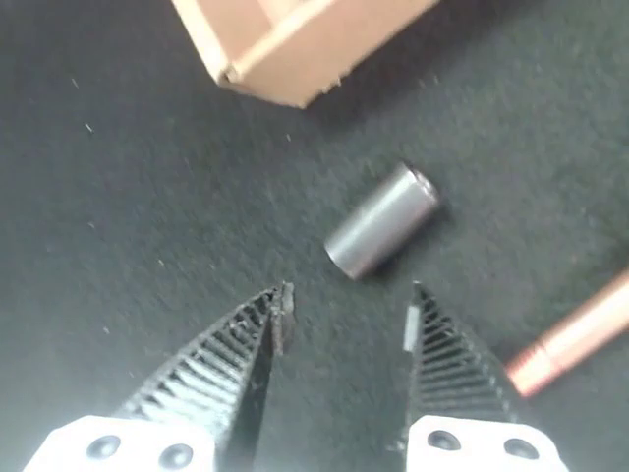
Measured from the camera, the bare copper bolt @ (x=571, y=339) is 4.9 in away.
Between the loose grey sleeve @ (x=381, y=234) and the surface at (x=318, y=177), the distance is 1.6 in.
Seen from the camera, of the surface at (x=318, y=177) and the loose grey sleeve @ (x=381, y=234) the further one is the surface at (x=318, y=177).
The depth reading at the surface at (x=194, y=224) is 8.2 in.
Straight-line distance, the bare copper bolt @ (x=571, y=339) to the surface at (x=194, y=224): 6.1 in.
